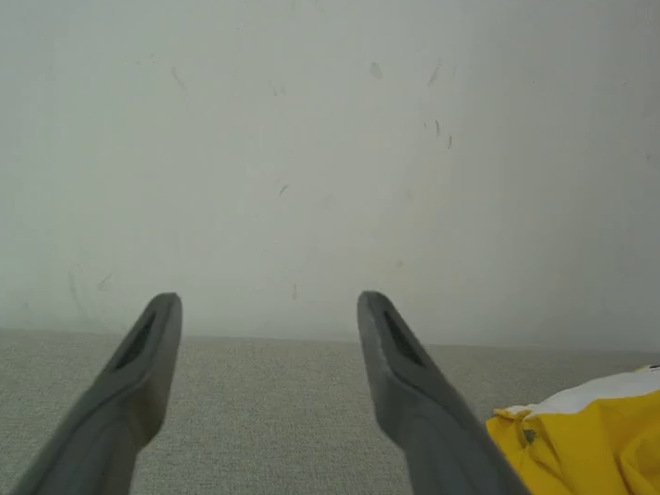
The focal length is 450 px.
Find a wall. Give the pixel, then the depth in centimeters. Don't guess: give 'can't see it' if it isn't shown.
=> (289,103), 47.7cm
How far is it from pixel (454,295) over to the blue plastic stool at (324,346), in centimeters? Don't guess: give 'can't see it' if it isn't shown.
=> can't see it
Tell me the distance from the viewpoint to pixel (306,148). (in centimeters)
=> 49.7
